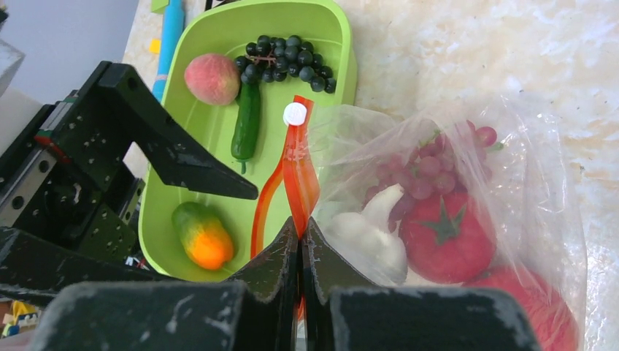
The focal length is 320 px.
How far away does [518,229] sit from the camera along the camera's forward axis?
27.6 centimetres

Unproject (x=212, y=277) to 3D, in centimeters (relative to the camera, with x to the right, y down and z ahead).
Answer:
(-12.7, 13.0, 41.2)

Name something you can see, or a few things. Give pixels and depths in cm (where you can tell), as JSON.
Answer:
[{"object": "cucumber", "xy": [247, 121], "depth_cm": 42.8}, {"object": "orange-red zipper", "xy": [299, 169]}]

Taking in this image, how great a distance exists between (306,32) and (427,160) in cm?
22.7

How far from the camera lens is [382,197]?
0.874 ft

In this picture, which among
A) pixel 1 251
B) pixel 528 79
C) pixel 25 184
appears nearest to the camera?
pixel 1 251

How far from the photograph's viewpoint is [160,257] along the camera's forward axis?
16.76 inches

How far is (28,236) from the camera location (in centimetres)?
12.5

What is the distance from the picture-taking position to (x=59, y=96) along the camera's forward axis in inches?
25.59

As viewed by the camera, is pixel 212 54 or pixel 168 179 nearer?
pixel 168 179

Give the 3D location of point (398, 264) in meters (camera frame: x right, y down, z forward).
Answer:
(0.071, 0.069, 0.252)

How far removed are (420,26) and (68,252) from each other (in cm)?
37.1

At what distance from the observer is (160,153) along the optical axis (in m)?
0.210

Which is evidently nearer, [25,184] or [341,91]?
[25,184]

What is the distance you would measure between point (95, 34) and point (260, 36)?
47.2cm

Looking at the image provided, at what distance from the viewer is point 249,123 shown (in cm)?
42.9

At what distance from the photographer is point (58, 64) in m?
0.630

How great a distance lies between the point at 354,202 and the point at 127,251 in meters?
0.179
